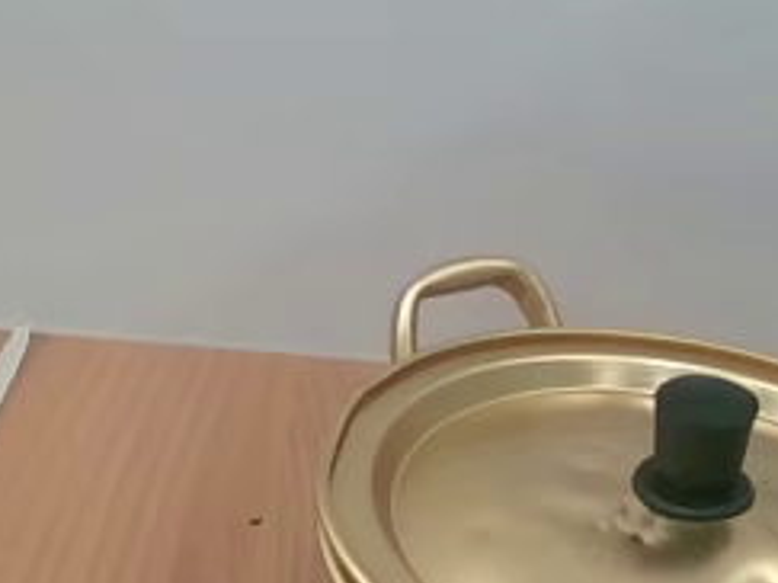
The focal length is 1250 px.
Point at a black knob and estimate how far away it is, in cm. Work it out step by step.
Location: (696, 485)
Endpoints: (693, 521), (698, 376)
Size in pixels = √((698 - 693)² + (521 - 376)²) = 145 px
Actual size ≈ 3.2 cm
Distance from the camera = focal length × actual size / size in pixels = 1250 × 3.2 / 145 = 27.6 cm
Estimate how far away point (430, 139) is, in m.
0.448
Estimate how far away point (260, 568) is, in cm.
37.7
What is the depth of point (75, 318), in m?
0.492
